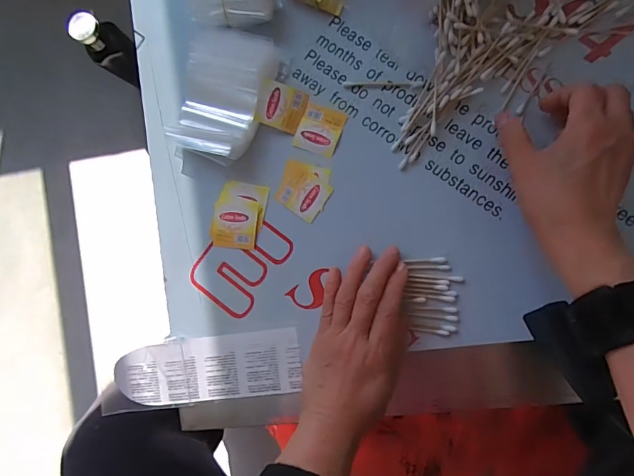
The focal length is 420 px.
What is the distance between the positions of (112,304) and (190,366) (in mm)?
680

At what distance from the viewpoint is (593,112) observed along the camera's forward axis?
0.289 metres

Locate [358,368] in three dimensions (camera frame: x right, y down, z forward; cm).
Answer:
(3.3, 10.5, 34.1)

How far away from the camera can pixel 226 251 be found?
40.2cm

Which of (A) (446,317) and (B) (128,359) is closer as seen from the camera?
(A) (446,317)

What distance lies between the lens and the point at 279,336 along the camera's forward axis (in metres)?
0.393

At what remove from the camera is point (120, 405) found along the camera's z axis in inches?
16.45

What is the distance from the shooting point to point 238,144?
382mm

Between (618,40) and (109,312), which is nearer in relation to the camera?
(618,40)

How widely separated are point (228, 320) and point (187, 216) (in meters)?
0.108

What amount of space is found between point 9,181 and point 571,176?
108.6 cm

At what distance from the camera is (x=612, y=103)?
0.302m

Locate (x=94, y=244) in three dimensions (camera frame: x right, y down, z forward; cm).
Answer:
(-50.8, 1.5, 96.3)

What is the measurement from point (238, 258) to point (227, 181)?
0.244 ft

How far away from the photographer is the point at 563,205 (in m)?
0.287

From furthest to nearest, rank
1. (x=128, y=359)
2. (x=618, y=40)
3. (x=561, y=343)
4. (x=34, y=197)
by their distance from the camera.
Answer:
(x=34, y=197) > (x=128, y=359) > (x=618, y=40) > (x=561, y=343)

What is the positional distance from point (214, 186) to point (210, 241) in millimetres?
53

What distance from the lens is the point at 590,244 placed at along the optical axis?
0.877 ft

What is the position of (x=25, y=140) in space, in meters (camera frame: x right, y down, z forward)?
(-0.655, -0.219, 0.946)

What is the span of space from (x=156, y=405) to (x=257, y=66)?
1.096 ft

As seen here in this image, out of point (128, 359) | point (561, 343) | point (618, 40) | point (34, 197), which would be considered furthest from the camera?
point (34, 197)

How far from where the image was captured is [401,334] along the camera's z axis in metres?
0.353

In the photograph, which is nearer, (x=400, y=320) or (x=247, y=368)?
(x=400, y=320)
